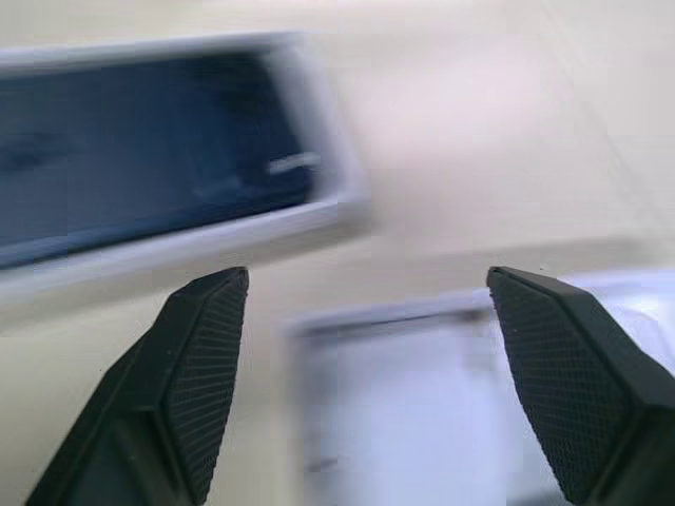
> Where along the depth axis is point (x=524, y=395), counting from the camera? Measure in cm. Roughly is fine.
Close to 8 cm.
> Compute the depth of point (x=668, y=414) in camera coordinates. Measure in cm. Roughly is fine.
Roughly 5 cm from the viewpoint.
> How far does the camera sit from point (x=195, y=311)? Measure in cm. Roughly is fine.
That's 7 cm.
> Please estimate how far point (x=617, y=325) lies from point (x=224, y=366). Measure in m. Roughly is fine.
Straight line: 0.07 m.
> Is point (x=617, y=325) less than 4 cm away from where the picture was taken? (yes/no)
no
